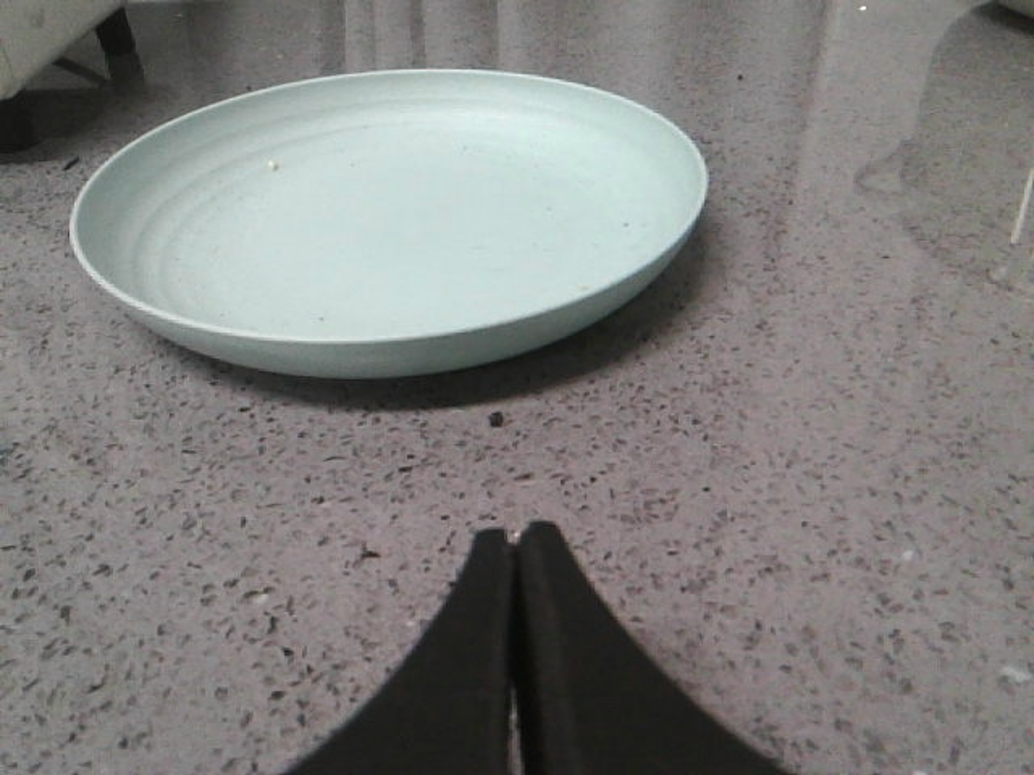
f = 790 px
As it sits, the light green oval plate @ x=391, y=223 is 3 cm tall.
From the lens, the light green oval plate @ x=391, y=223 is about 28 cm away.
